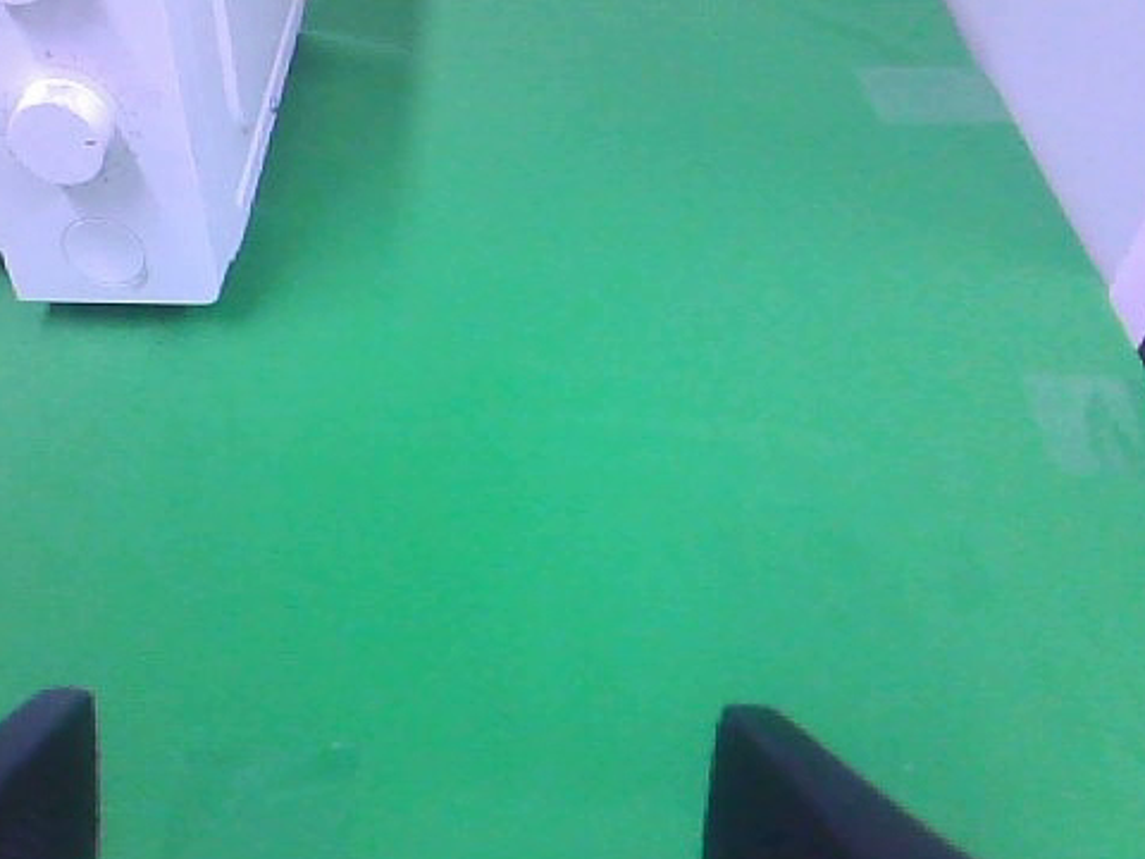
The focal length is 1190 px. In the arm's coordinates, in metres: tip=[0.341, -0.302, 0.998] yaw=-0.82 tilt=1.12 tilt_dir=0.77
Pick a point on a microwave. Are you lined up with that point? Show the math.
Microwave: at (177, 82)
Spot straight below the gripper: below the picture
Error right in the picture ≈ -0.085 m
Error up in the picture ≈ 0.353 m
Picture right, in the arm's axes = (cos(yaw), sin(yaw)) = (cos(-0.82), sin(-0.82)) = (0.682, -0.731)
Picture up, in the arm's axes = (-sin(yaw), cos(yaw)) = (0.731, 0.682)
Move = error right × picture right + error up × picture up = -0.085 × (0.682, -0.731) + 0.353 × (0.731, 0.682) = (0.200, 0.303) m
Target = tip + move = (0.341, -0.302) + (0.200, 0.303) = (0.541, 0.001) m
Distance to move = √(0.200² + 0.303²) = 0.363 m
Lined up (within 0.02 m)? 0.363 ≥ 0.02, so no
